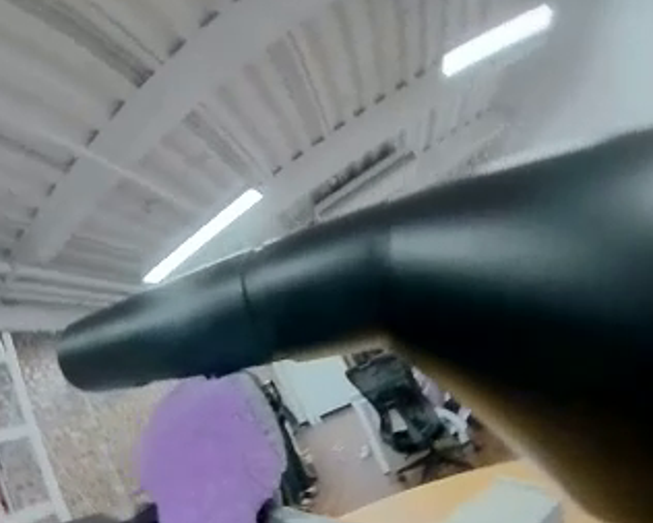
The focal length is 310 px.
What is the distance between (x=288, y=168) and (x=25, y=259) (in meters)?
2.472

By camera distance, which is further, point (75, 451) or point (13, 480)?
point (75, 451)

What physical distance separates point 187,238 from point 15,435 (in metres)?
1.738

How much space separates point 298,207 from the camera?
3.939 meters

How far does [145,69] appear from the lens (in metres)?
1.529

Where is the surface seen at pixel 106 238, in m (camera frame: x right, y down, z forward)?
(-1.891, -0.305, 2.340)

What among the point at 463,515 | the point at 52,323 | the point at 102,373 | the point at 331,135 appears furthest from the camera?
the point at 331,135

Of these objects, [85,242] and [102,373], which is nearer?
[102,373]

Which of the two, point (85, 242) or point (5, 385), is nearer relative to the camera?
point (5, 385)

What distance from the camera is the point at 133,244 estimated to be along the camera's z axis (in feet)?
8.735

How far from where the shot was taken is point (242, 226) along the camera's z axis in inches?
132.74

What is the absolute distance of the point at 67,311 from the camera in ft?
6.939

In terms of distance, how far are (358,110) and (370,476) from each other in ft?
10.843

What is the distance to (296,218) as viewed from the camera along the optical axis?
4.142 meters

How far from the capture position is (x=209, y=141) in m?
2.306

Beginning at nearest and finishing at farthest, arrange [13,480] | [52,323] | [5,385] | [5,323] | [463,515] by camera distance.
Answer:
[463,515]
[13,480]
[5,385]
[5,323]
[52,323]

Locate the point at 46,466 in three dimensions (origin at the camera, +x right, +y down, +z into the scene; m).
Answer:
(-1.268, 0.926, 0.830)

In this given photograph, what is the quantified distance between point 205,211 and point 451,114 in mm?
3136

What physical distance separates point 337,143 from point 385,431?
8.266 ft

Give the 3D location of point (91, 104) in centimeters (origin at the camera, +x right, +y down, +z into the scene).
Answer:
(-121.9, -100.2, 143.5)

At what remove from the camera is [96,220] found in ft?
6.918

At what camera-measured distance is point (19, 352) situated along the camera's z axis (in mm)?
1472

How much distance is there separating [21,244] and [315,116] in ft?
8.620
